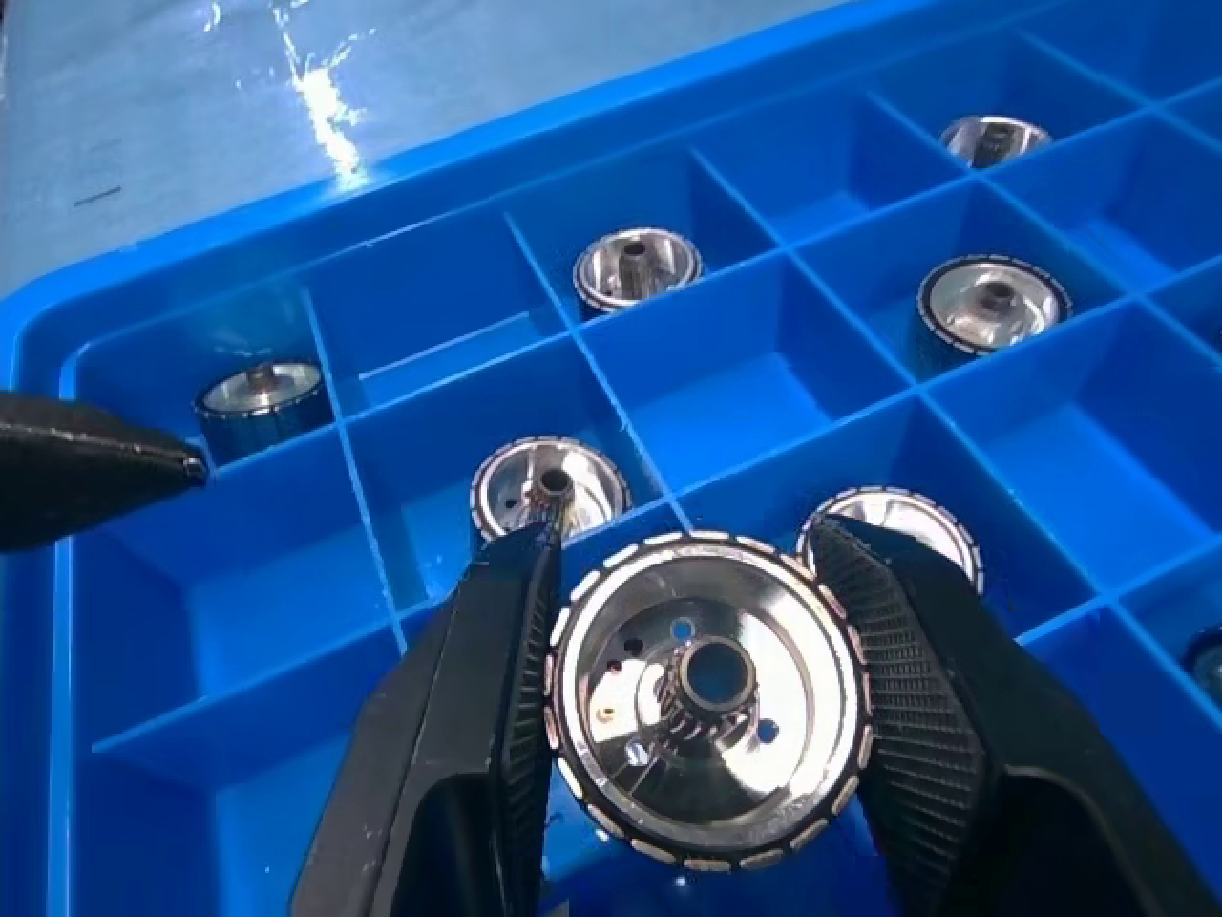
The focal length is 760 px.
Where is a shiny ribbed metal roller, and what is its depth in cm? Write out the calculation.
Pixel: (711, 734)
Edge pixels: (708, 533), (708, 870)
Size in pixels = 870 - 533 = 337 px
Physical size ≈ 3.7 cm
Depth = focal length · physical size / size in pixels = 760 · 3.7 / 337 = 8.3 cm
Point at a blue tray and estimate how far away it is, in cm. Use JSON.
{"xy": [197, 648], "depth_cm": 16.6}
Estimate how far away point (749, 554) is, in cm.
9.1
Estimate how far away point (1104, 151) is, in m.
0.201
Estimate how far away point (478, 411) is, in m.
0.171
